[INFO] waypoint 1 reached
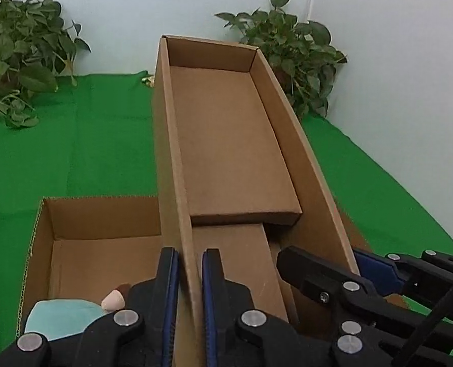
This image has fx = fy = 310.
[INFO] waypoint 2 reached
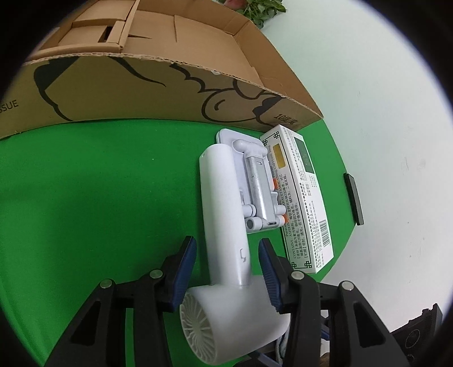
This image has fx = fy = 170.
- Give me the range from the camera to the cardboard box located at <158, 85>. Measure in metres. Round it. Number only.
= 0.09
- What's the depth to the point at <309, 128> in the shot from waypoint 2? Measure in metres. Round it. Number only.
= 0.40
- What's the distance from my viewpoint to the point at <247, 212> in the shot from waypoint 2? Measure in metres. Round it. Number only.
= 0.15
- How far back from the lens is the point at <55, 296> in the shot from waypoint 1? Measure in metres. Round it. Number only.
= 0.32
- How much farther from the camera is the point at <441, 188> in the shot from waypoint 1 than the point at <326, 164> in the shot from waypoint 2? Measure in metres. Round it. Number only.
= 0.29
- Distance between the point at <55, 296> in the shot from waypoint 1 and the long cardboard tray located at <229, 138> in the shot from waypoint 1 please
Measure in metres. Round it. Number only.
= 0.30
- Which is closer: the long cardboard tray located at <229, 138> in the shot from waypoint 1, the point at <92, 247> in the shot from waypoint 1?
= long cardboard tray located at <229, 138> in the shot from waypoint 1
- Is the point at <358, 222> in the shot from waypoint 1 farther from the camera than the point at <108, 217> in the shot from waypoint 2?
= Yes
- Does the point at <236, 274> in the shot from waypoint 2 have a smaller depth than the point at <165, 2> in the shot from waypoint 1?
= Yes
